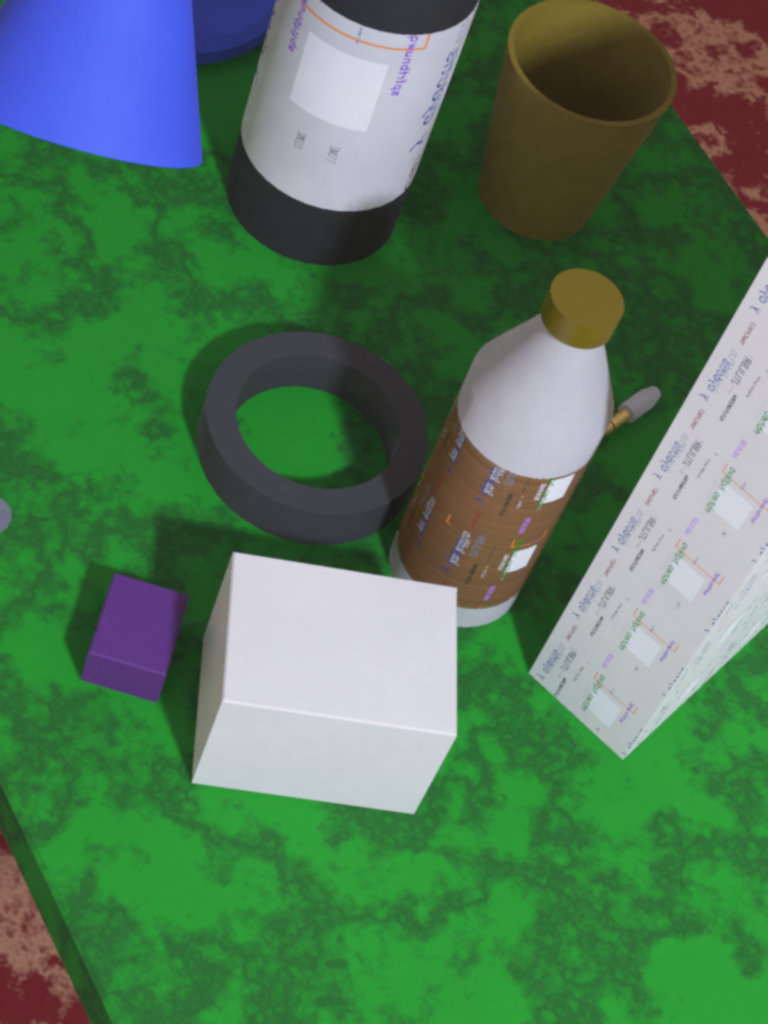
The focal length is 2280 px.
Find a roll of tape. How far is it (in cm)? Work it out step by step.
Location: (289, 498)
Edges: (206, 396), (416, 480)
Size in pixels = sqrt((416 - 206)^2 + (480 - 396)^2) = 226 px
True size ≈ 10.2 cm
Distance = focal length * true size / size in pixels = 2280 * 10.2 / 226 = 102.9 cm
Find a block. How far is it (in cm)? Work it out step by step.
Location: (135, 637)
Edges: (119, 690), (151, 584)
Size in pixels = sqrt((151 - 119)^2 + (690 - 584)^2) = 111 px
True size ≈ 4.7 cm
Distance = focal length * true size / size in pixels = 2280 * 4.7 / 111 = 96.5 cm
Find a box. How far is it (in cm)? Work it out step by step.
Location: (326, 684)
Edges: (313, 799), (345, 570)
Size in pixels = sqrt((345 - 313)^2 + (799 - 570)^2) = 231 px
True size ≈ 9.7 cm
Distance = focal length * true size / size in pixels = 2280 * 9.7 / 231 = 95.7 cm
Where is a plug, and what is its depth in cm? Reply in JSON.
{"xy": [634, 408], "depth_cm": 110.4}
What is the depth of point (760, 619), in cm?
102.4
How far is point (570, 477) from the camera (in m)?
0.936
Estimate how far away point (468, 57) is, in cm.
123.5
